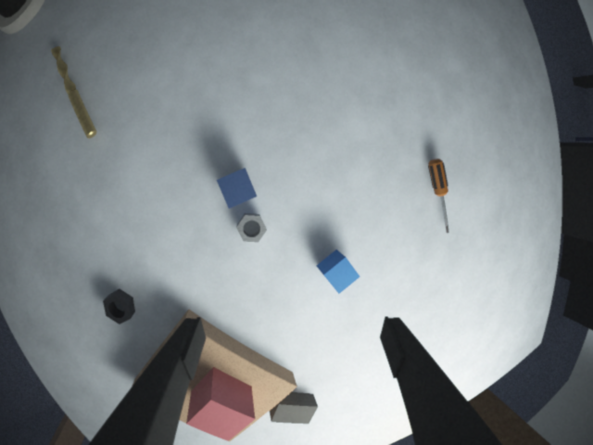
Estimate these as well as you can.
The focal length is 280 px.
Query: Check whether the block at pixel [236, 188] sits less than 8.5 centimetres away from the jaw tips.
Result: no
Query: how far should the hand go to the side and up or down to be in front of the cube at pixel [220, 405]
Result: left 7.0 centimetres, down 17.6 centimetres
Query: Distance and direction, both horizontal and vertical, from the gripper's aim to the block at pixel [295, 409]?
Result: right 0.1 centimetres, down 26.9 centimetres
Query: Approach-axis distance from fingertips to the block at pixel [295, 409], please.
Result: 11.6 centimetres
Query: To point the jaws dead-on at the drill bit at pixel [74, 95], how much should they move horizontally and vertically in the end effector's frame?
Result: left 22.5 centimetres, up 11.3 centimetres
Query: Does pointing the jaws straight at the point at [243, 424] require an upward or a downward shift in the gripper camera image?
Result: down
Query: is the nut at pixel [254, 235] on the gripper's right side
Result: no
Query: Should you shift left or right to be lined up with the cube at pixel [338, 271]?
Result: right
